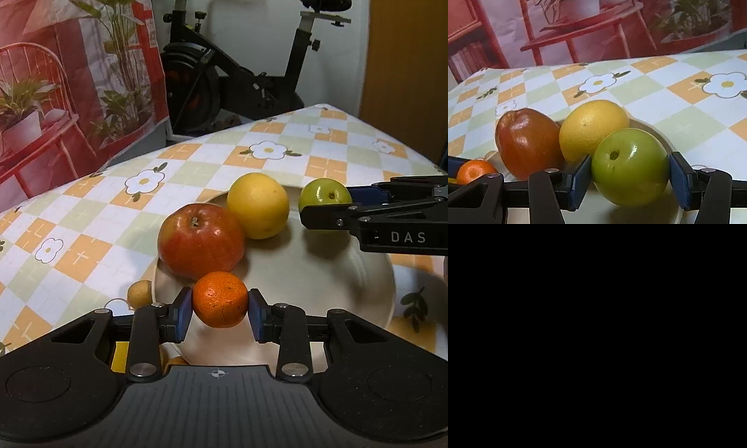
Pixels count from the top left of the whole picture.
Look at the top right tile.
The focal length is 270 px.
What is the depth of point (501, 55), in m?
0.838
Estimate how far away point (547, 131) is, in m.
0.206
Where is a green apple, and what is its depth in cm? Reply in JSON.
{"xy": [630, 166], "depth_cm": 12.1}
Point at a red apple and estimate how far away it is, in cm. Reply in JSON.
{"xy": [528, 142], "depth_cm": 19.5}
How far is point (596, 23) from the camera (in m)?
0.913
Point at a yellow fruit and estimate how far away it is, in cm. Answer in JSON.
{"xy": [593, 128], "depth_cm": 18.7}
